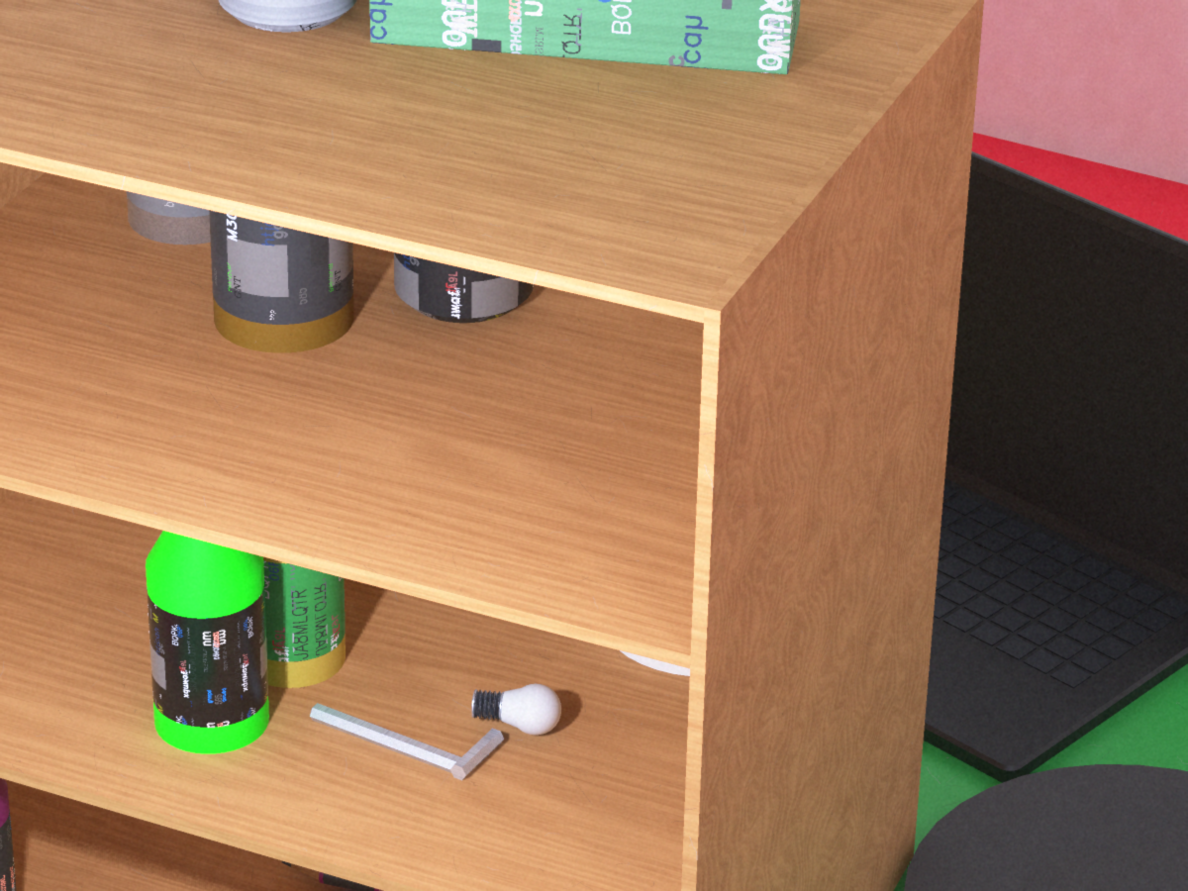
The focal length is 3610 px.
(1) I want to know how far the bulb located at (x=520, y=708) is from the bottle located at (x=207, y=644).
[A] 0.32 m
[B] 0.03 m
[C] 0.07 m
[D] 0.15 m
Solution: [D]
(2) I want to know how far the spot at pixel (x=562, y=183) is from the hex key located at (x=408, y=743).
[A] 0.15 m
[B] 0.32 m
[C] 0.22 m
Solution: [B]
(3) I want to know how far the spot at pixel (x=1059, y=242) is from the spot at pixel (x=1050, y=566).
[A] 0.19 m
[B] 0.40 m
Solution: [A]
